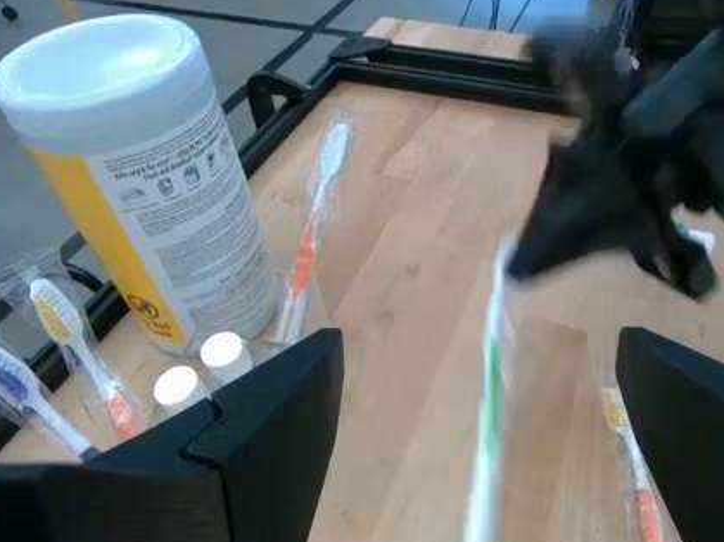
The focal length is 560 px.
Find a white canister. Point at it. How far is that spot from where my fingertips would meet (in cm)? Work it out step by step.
Where the fingertips would meet: pixel (478, 346), depth: about 11.0 cm
White canister: pixel (137, 157), depth: about 28.9 cm
Forward = object depth - fingertip depth = 28.9 - 11.0 = 17.9 cm
Right of the fingertips: about -16.0 cm
Down from the fingertips: about -6.6 cm
Total distance = sqrt(forward^2 + right^2 + down^2) = sqrt(17.9^2 + (-16.0)^2 + (-6.6)^2) = 24.9 cm
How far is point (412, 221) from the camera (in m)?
0.505
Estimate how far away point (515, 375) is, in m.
0.390
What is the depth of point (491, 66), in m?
0.661
